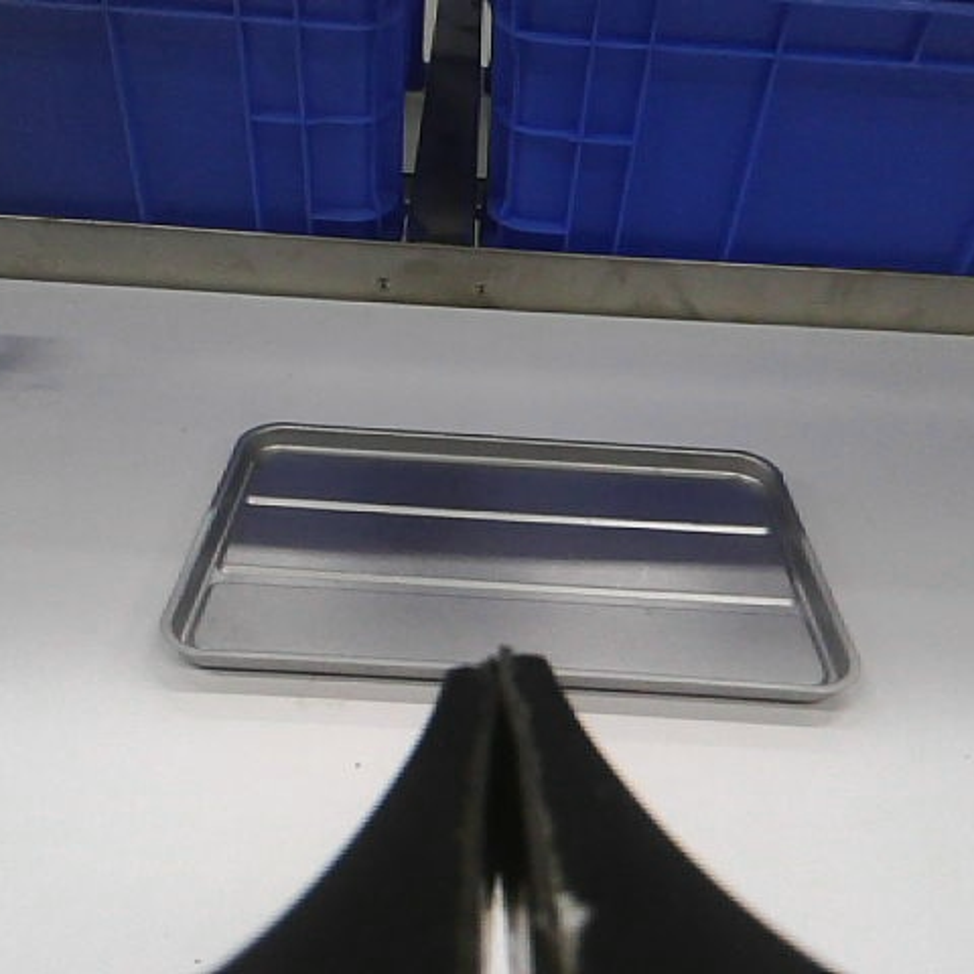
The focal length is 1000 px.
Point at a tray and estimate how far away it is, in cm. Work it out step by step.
Location: (358, 552)
Opposite edges: (196, 543), (822, 579)
Size in pixels = sqrt((822 - 196)**2 + (579 - 543)**2) = 627 px
Physical size ~ 23.9 cm
Distance from the camera = focal length * physical size / size in pixels = 1000 * 23.9 / 627 = 38.1 cm
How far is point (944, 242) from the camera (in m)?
0.57
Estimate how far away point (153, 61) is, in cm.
50.9
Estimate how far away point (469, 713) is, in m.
0.10
